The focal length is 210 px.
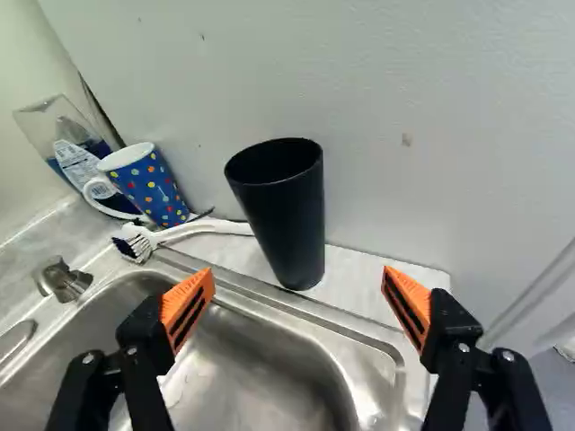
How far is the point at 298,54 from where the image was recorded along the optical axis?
0.184 metres

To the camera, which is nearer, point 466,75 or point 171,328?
point 171,328

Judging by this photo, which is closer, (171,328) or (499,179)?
(171,328)

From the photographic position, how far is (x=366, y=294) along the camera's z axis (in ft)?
0.869

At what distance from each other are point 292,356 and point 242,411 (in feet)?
0.668

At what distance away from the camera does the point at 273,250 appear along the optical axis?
0.226 meters

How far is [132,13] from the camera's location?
0.739 ft

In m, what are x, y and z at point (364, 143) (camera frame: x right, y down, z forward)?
(0.067, -0.079, 0.210)

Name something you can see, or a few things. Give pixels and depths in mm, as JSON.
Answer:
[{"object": "black cup", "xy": [288, 216], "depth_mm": 188}, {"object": "metal fitting", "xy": [63, 277], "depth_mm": 316}, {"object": "white-handled brush", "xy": [199, 227], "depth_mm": 379}, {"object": "bottle", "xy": [78, 166], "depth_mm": 340}]

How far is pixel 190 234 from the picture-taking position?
1.258 feet

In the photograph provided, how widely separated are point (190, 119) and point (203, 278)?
23.5cm

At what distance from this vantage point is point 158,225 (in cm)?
40.1

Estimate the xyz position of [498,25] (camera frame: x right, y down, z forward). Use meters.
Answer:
(0.126, -0.124, 0.126)

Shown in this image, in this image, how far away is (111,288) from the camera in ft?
1.117

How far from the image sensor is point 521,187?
177 millimetres

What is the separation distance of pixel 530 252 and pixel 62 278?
601 millimetres

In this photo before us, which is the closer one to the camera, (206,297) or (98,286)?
(206,297)

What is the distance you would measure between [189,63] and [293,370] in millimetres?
448
